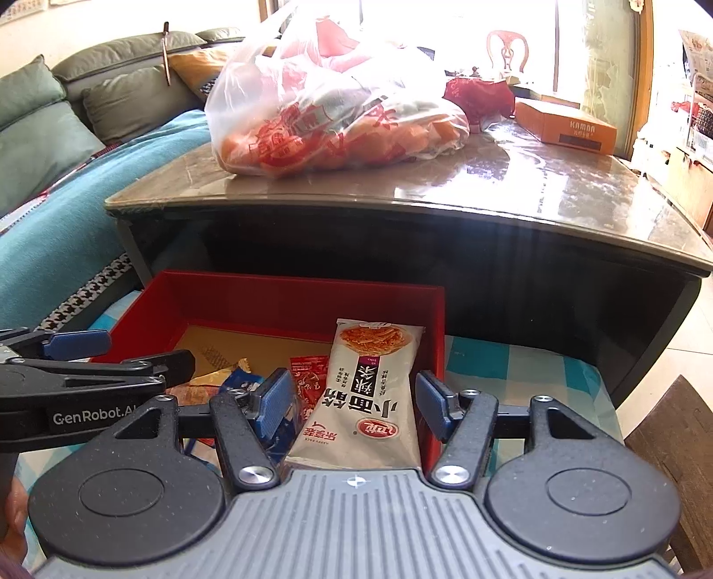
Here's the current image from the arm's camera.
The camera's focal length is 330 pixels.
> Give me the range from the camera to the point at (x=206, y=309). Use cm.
32.8 cm
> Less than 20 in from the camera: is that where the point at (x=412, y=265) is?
yes
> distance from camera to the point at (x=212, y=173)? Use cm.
31.3 cm
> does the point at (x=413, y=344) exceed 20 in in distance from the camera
no
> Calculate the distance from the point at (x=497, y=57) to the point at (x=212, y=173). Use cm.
359.3 cm
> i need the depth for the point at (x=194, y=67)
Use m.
0.947 m
